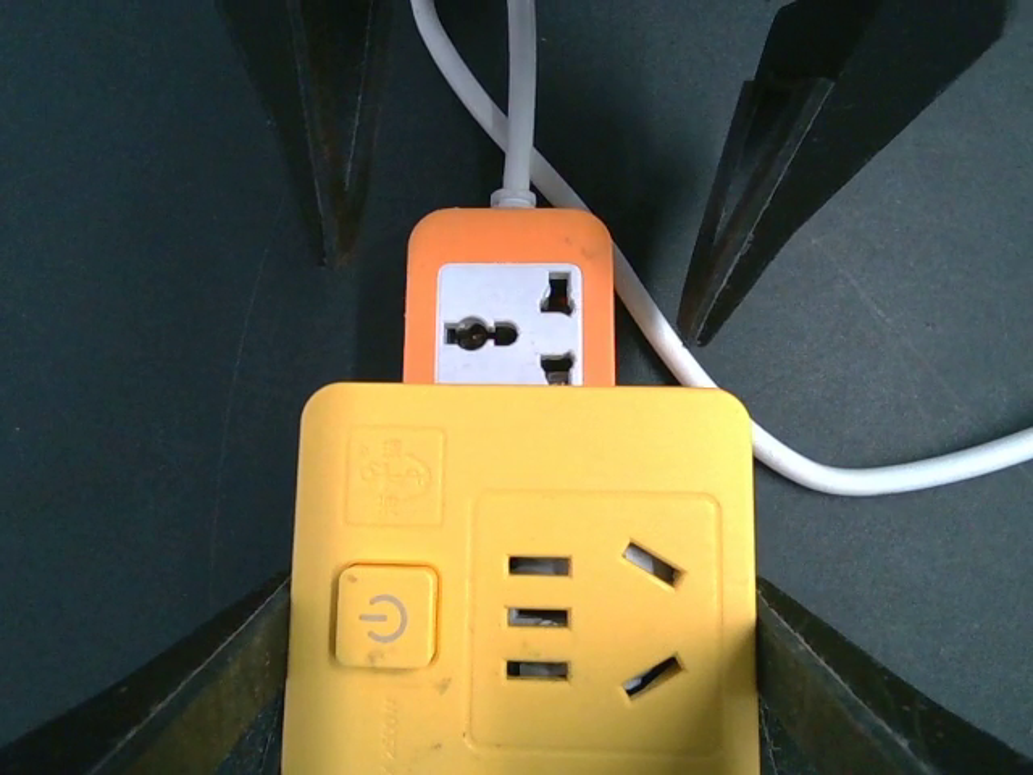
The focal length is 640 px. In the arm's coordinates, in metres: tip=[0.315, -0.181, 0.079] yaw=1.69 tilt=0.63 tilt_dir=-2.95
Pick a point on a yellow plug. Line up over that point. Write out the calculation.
Yellow plug: at (522, 590)
Going straight down, the gripper lands at: (522, 611)
Gap right in the image: about 0.001 m
Gap up in the image: about 0.005 m
Image right, in the arm's axes = (cos(yaw), sin(yaw)) = (cos(1.69), sin(1.69)) = (-0.119, 0.993)
Image up, in the arm's axes = (-sin(yaw), cos(yaw)) = (-0.993, -0.119)
Move = gap right * image right + gap up * image up = 0.001 * (-0.119, 0.993) + 0.005 * (-0.993, -0.119) = (-0.005, 0.000) m
New position = tip + move = (0.315, -0.181) + (-0.005, 0.000) = (0.310, -0.181) m
Length of the move = sqrt((-0.005)^2 + 0.000^2) = 0.005 m
Already lined up (within 0.02 m)? 0.005 < 0.02, so yes
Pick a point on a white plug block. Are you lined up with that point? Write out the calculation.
White plug block: at (501, 338)
Going straight down, the gripper lands at: (522, 611)
Gap right in the image: about -0.009 m
Gap up in the image: about 0.054 m
Image right, in the arm's axes = (cos(yaw), sin(yaw)) = (cos(1.69), sin(1.69)) = (-0.119, 0.993)
Image up, in the arm's axes = (-sin(yaw), cos(yaw)) = (-0.993, -0.119)
Move = gap right * image right + gap up * image up = -0.009 * (-0.119, 0.993) + 0.054 * (-0.993, -0.119) = (-0.053, -0.015) m
New position = tip + move = (0.315, -0.181) + (-0.053, -0.015) = (0.262, -0.196) m
Length of the move = sqrt((-0.053)^2 + (-0.015)^2) = 0.055 m
Lined up (within 0.02 m)? 0.055 >= 0.02, so no
